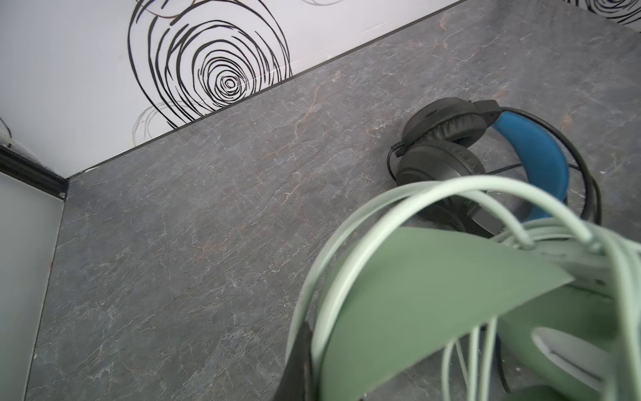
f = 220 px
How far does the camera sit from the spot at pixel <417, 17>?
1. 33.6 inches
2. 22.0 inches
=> 2
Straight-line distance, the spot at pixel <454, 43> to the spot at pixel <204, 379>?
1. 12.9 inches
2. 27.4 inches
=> 2
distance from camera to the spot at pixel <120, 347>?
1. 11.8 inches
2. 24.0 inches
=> 1
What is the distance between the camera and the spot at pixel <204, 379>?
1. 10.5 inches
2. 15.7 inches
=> 1
